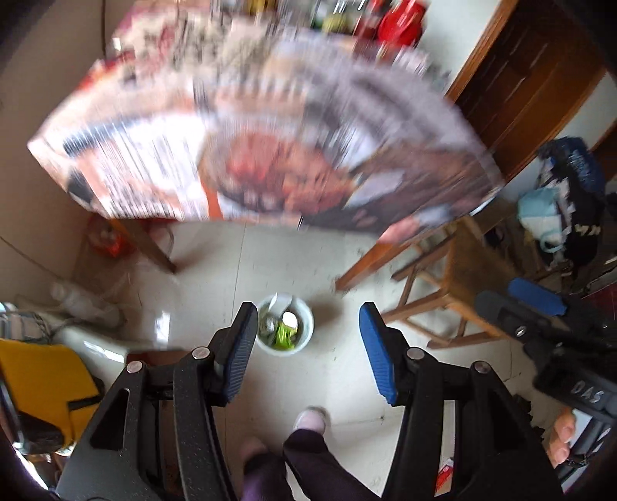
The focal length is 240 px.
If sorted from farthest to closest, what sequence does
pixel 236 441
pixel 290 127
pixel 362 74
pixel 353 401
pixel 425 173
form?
pixel 353 401 → pixel 236 441 → pixel 362 74 → pixel 425 173 → pixel 290 127

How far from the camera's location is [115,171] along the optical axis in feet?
0.834

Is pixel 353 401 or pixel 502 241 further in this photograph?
pixel 502 241

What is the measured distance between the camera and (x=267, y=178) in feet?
0.963

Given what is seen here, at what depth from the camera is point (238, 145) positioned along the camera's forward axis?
0.788 feet

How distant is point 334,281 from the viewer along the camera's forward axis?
947mm

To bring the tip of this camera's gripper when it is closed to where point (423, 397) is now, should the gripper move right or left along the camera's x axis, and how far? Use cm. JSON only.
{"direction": "right", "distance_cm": 3.5}

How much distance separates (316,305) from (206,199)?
0.658m

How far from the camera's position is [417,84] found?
1.204ft

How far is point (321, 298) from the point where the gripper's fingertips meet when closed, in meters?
0.794

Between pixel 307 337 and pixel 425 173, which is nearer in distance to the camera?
pixel 425 173

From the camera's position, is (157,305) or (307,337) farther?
(157,305)

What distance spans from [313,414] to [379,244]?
0.626m

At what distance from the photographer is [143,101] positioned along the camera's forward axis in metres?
0.207

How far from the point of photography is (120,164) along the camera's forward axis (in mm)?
243

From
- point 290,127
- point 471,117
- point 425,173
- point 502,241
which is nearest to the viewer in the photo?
point 290,127

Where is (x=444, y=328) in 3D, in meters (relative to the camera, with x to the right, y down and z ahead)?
(0.645, 0.383, 0.949)

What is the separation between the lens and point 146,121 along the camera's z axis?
0.638 feet

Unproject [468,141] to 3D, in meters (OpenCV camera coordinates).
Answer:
(0.260, -0.175, 0.295)

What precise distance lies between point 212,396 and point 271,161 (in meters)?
0.253

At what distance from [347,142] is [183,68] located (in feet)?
0.966

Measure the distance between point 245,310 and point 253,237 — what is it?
87.4 centimetres

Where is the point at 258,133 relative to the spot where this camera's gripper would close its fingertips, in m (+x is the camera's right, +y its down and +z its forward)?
(-0.053, -0.156, 0.095)

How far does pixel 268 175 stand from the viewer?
287 mm

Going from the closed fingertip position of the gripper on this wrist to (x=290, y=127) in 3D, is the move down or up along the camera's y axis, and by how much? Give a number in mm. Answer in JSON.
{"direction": "up", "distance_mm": 159}

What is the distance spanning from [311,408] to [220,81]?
944 mm

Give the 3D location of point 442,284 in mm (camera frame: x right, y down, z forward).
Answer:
(342, 93, 536)
